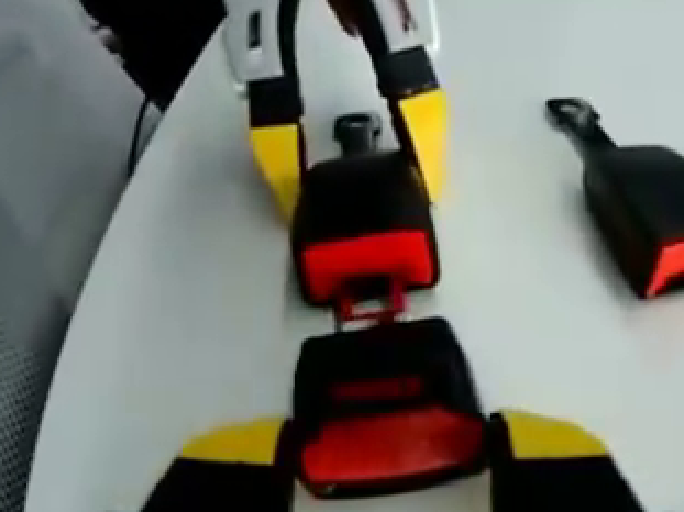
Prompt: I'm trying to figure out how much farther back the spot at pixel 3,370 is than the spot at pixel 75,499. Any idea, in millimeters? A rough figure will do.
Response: The gap is 44 mm.

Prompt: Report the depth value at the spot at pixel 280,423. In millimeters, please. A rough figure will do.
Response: I'd say 107 mm.

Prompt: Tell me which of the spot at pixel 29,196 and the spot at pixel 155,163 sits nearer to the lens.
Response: Closer: the spot at pixel 29,196

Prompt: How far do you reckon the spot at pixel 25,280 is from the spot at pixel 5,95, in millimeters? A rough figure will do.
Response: Approximately 119 mm.

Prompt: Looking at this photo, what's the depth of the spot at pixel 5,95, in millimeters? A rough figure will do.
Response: 221 mm, roughly.

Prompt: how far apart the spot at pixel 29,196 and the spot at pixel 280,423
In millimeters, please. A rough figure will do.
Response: That's roughly 216 mm.

